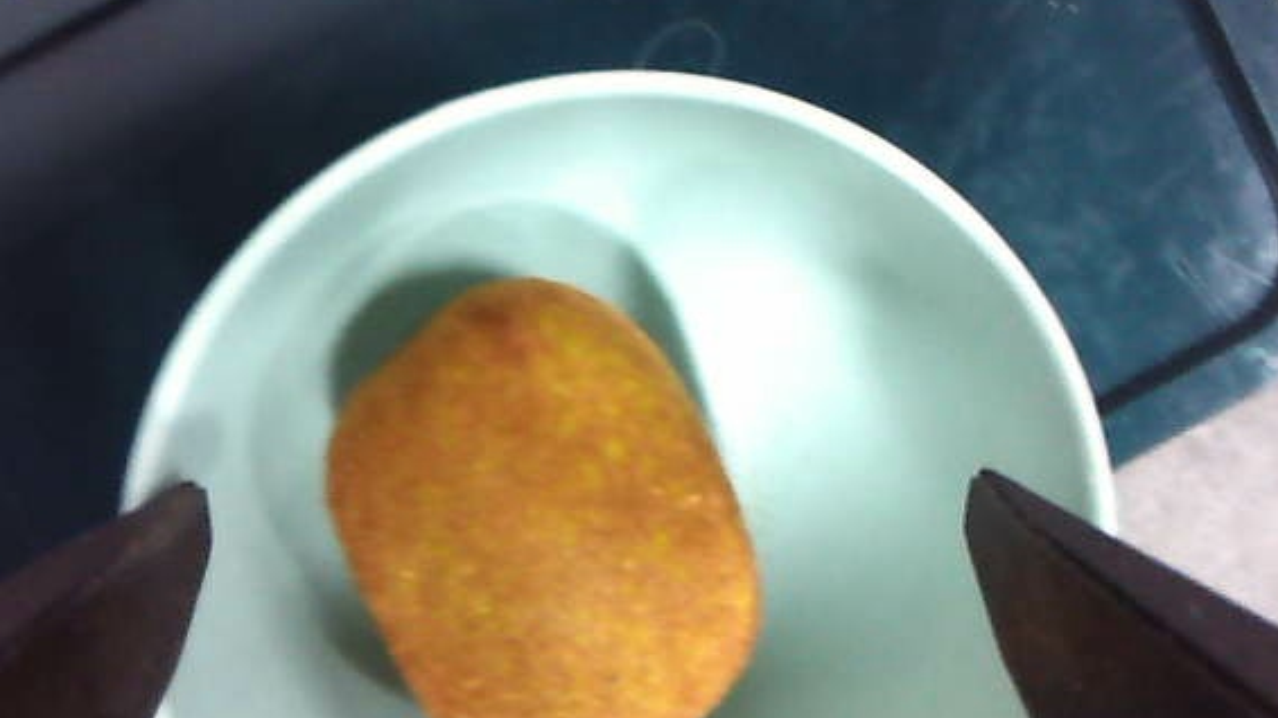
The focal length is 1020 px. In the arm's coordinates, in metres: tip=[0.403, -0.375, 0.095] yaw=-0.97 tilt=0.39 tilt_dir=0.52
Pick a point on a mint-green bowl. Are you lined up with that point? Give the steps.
Mint-green bowl: pixel (850, 326)
Going straight down, the gripper lands at: (595, 478)
Gap right in the image ≈ 0.045 m
Gap up in the image ≈ 0.020 m
Image right, in the arm's axes = (cos(yaw), sin(yaw)) = (cos(-0.97), sin(-0.97)) = (0.565, -0.825)
Image up, in the arm's axes = (-sin(yaw), cos(yaw)) = (0.825, 0.565)
Move = gap right × image right + gap up × image up = 0.045 × (0.565, -0.825) + 0.020 × (0.825, 0.565) = (0.042, -0.026) m
Goal = tip + move = (0.403, -0.375) + (0.042, -0.026) = (0.445, -0.401) m
Distance to move = √(0.042² + (-0.026)²) = 0.049 m
Lined up (within 0.02 m)? 0.049 ≥ 0.02, so no
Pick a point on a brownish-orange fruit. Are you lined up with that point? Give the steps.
Brownish-orange fruit: pixel (543, 527)
Going straight down, the gripper lands at: (595, 478)
Gap right in the image ≈ -0.008 m
Gap up in the image ≈ -0.006 m
Image right, in the arm's axes = (cos(yaw), sin(yaw)) = (cos(-0.97), sin(-0.97)) = (0.565, -0.825)
Image up, in the arm's axes = (-sin(yaw), cos(yaw)) = (0.825, 0.565)
Move = gap right × image right + gap up × image up = -0.008 × (0.565, -0.825) + (-0.006) × (0.825, 0.565) = (-0.009, 0.003) m
Goal = tip + move = (0.403, -0.375) + (-0.009, 0.003) = (0.394, -0.372) m
Distance to move = √((-0.009)² + 0.003²) = 0.009 m
Lined up (within 0.02 m)? 0.009 < 0.02, so yes
